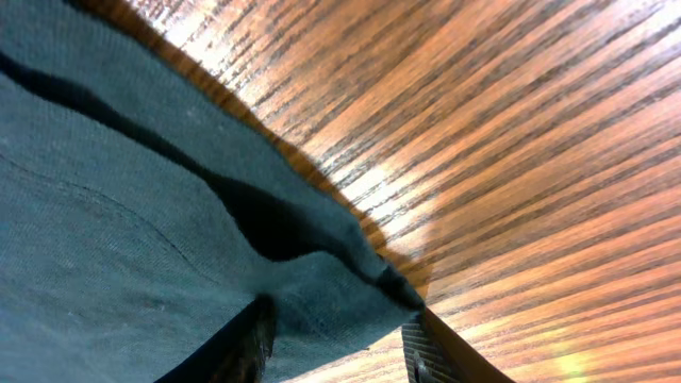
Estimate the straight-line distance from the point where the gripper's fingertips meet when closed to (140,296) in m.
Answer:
0.054

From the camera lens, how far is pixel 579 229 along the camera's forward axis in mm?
71

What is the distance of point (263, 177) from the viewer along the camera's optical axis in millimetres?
66

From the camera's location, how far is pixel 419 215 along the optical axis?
0.072m

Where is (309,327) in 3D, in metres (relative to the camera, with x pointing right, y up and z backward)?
(-0.008, -0.037, -0.094)

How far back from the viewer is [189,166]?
0.217 feet

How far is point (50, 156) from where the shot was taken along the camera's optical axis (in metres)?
0.066

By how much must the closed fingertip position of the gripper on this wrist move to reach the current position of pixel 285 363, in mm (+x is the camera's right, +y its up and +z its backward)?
(-16, -21, -15)

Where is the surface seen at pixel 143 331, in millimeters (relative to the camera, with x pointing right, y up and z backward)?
(-62, -45, -109)

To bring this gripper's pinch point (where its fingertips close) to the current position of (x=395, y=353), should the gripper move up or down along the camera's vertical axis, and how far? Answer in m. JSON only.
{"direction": "down", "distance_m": 0.019}

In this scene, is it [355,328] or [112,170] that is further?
[355,328]

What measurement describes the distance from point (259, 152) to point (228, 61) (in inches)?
0.64

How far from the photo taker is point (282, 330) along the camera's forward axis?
9.7 cm

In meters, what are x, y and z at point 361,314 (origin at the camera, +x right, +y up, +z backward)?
(0.006, -0.031, -0.087)

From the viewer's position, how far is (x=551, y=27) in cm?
4.7

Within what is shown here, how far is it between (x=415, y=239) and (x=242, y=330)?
0.042 m

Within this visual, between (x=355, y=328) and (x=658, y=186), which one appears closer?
(x=658, y=186)

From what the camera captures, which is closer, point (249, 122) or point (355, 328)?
point (249, 122)

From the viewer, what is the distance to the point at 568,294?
8.5cm

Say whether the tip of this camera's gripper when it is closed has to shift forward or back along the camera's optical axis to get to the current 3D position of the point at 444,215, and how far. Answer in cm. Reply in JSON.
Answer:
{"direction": "back", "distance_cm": 2.3}

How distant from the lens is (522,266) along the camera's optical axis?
0.262ft

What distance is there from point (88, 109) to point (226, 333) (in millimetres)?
50

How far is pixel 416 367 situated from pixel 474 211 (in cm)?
4.3

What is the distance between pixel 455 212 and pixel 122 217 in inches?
2.82
